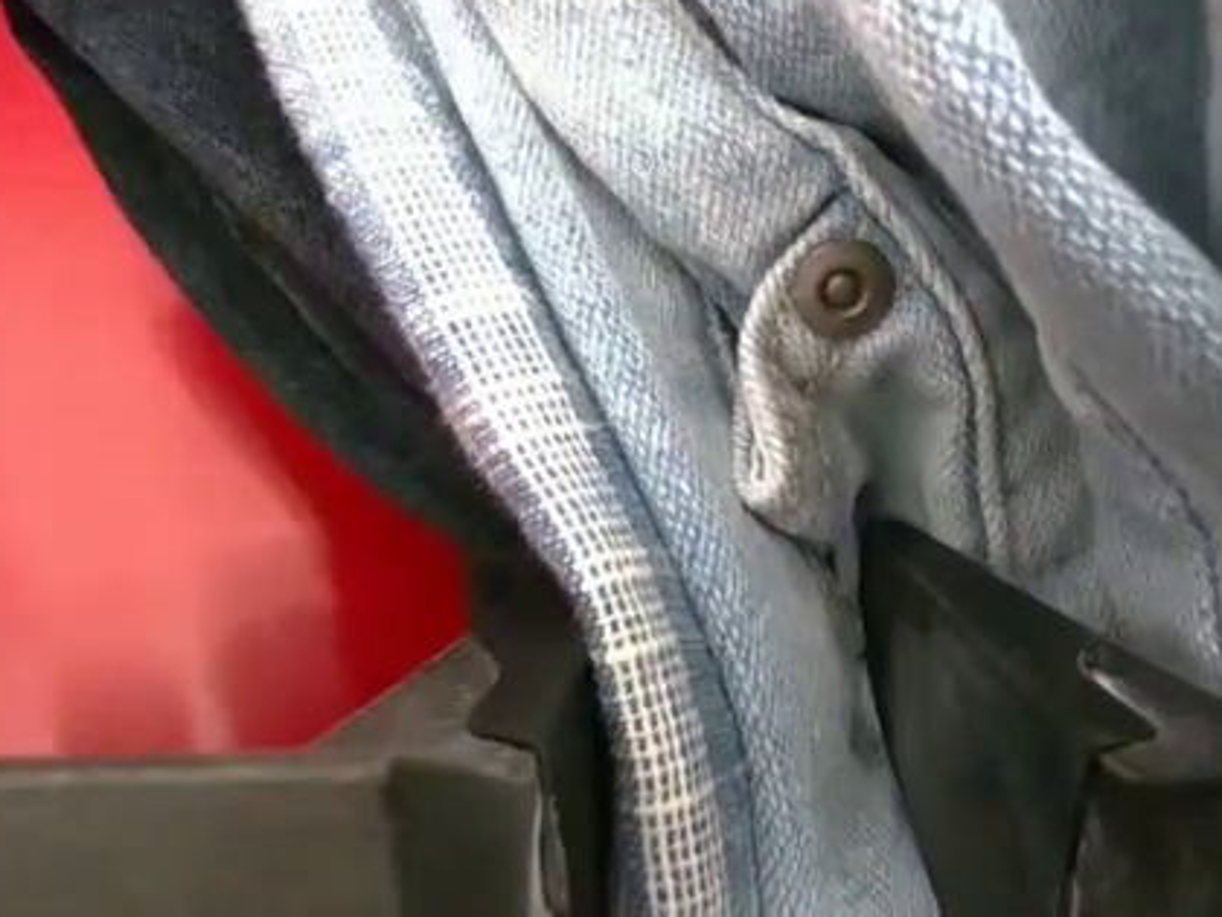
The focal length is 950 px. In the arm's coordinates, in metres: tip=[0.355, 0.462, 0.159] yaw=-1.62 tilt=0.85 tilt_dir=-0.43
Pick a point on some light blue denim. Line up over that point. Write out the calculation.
Light blue denim: pixel (728, 726)
Where the gripper would land: (752, 566)
Offset right in the image: about -0.011 m
Offset up in the image: about -0.020 m
Image right, in the arm's axes = (cos(yaw), sin(yaw)) = (cos(-1.62), sin(-1.62)) = (-0.049, -0.999)
Image up, in the arm's axes = (-sin(yaw), cos(yaw)) = (0.999, -0.049)
Move = offset right * image right + offset up * image up = -0.011 * (-0.049, -0.999) + (-0.020) * (0.999, -0.049) = (-0.019, 0.012) m
New position = tip + move = (0.355, 0.462) + (-0.019, 0.012) = (0.336, 0.474) m
Distance to move = sqrt((-0.019)^2 + 0.012^2) = 0.022 m
Lined up before the move (within 0.02 m)? 0.022 >= 0.02, so no
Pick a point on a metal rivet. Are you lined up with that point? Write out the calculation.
Metal rivet: pixel (836, 286)
Where the gripper would land: (752, 566)
Offset right in the image: about -0.004 m
Offset up in the image: about 0.021 m
Image right, in the arm's axes = (cos(yaw), sin(yaw)) = (cos(-1.62), sin(-1.62)) = (-0.049, -0.999)
Image up, in the arm's axes = (-sin(yaw), cos(yaw)) = (0.999, -0.049)
Move = offset right * image right + offset up * image up = -0.004 * (-0.049, -0.999) + 0.021 * (0.999, -0.049) = (0.021, 0.003) m
New position = tip + move = (0.355, 0.462) + (0.021, 0.003) = (0.376, 0.465) m
Distance to move = sqrt(0.021^2 + 0.003^2) = 0.021 m
Lined up (within 0.02 m)? 0.021 >= 0.02, so no
